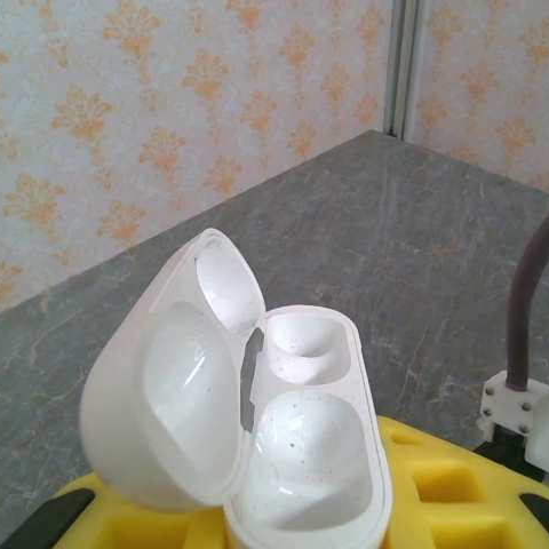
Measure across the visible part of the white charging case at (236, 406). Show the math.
Physical size ~ 4.5 cm
Edge pixels: (119, 328), (390, 510)
Size in the image = sqrt((390 - 119)**2 + (510 - 328)**2) = 326 px
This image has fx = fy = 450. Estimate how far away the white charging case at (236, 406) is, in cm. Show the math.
Depth = focal length * physical size / size in the image = 450 * 4.5 / 326 = 6.2 cm
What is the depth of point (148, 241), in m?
0.541
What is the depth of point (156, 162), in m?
0.508
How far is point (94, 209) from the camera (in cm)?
48.1
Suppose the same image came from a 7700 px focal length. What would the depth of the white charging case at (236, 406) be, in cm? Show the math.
Depth = focal length * physical size / size in the image = 7700 * 4.5 / 326 = 106.3 cm
